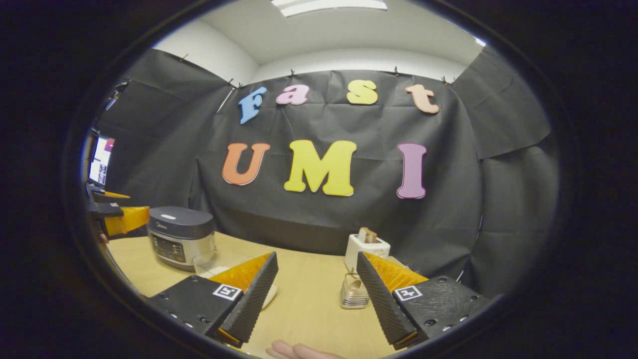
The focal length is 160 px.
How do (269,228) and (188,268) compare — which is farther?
(269,228)

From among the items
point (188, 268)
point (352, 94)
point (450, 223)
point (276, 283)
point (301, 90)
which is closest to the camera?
point (188, 268)

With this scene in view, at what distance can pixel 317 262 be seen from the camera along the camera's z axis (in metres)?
0.697

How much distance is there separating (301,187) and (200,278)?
2.509ft

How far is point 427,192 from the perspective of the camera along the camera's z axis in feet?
2.176

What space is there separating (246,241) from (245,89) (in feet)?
4.502

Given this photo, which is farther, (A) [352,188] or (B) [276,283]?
(A) [352,188]

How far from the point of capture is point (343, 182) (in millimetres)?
770

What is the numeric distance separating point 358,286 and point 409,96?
1.117m

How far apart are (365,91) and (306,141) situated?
0.541m

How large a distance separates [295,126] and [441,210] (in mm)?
952

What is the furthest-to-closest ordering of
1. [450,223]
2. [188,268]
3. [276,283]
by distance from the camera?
[450,223] → [276,283] → [188,268]

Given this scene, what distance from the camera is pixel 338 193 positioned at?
772mm

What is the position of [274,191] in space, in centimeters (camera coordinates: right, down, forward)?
(-21.6, -2.3, 85.6)

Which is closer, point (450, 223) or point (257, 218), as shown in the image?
point (450, 223)

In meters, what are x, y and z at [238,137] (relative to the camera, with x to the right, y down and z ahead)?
(-0.524, -0.441, 0.969)

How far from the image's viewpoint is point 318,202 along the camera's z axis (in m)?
0.797

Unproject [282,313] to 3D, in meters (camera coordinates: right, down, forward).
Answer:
(-0.081, 0.333, 0.295)

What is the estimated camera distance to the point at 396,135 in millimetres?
719

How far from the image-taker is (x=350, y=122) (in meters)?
0.803

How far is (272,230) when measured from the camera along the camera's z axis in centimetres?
84.1

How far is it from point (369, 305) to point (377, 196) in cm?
52.5

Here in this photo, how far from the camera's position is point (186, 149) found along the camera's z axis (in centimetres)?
87.6
